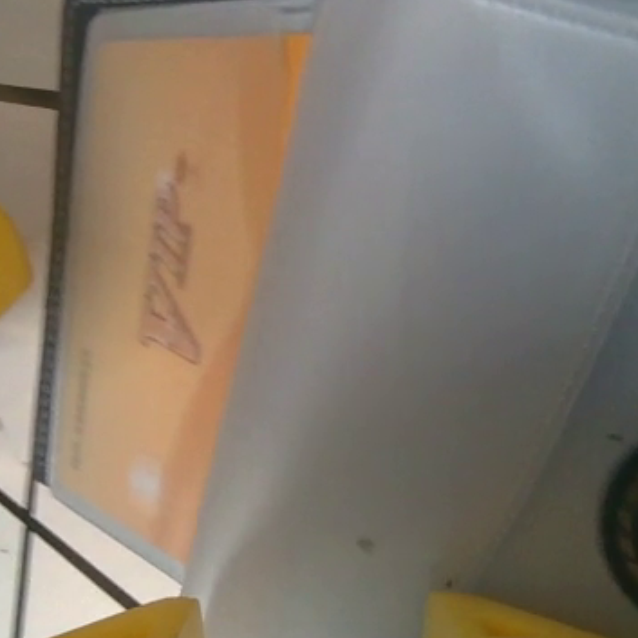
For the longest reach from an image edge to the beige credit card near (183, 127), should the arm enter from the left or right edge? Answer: right
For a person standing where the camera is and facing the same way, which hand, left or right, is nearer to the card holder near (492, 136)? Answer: right
